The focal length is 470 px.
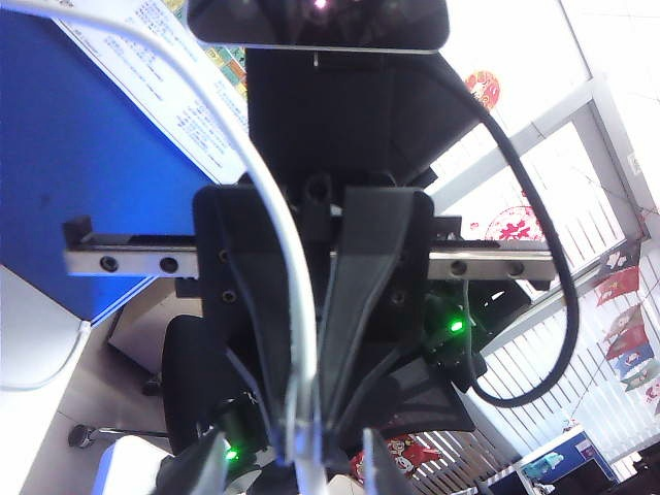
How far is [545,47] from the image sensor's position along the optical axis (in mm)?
1778

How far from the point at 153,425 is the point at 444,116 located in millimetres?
1639

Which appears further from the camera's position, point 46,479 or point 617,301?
point 617,301

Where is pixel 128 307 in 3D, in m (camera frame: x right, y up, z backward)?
(-0.731, -0.205, -1.633)

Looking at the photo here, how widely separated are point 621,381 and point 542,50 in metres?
2.14

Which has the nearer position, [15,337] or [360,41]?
[360,41]

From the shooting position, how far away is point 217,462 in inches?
3.62

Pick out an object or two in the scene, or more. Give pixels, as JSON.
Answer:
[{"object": "Type-C charging cable", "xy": [271, 217]}]

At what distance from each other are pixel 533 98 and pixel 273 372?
2001mm

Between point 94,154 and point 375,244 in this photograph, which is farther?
point 94,154

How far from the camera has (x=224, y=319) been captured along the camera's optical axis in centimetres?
16.5

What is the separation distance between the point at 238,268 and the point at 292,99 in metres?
0.06

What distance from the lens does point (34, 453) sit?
0.41 meters

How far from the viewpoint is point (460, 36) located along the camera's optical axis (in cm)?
171.6

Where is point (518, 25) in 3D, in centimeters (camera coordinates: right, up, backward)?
(65.9, 82.2, -173.0)

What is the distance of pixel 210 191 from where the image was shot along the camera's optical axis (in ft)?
0.50

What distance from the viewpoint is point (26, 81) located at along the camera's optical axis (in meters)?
0.45

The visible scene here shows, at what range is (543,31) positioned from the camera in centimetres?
175.1
